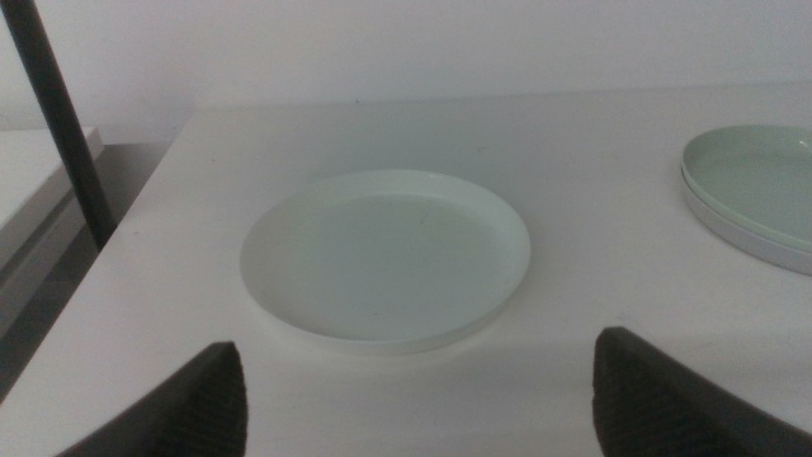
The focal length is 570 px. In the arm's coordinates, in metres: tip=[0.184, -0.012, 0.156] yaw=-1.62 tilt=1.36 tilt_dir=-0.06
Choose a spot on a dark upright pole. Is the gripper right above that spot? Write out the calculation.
Dark upright pole: at (57, 121)
Spot straight below the gripper: below the image
Error right in the image ≈ -0.229 m
Error up in the image ≈ 0.275 m
Image right, in the arm's axes = (cos(yaw), sin(yaw)) = (cos(-1.62), sin(-1.62)) = (-0.049, -0.999)
Image up, in the arm's axes = (-sin(yaw), cos(yaw)) = (0.999, -0.049)
Move = error right * image right + error up * image up = -0.229 * (-0.049, -0.999) + 0.275 * (0.999, -0.049) = (0.286, 0.215) m
Target = tip + move = (0.184, -0.012) + (0.286, 0.215) = (0.470, 0.203) m
Length of the move = sqrt(0.286^2 + 0.215^2) = 0.358 m
Lined up (within 0.02 m)? 0.358 >= 0.02, so no
